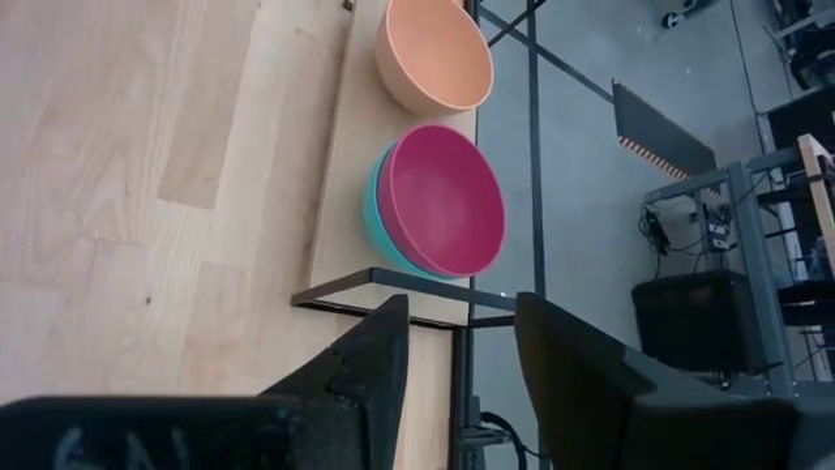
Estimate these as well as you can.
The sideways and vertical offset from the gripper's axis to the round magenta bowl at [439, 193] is 10 mm right and 59 mm down.
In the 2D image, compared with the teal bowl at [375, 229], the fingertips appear lower.
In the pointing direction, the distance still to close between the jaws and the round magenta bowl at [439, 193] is 344 mm.
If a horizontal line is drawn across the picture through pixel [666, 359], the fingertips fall above it.
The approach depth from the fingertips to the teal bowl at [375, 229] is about 272 mm.
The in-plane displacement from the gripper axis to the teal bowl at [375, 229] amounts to 52 mm left and 74 mm down.
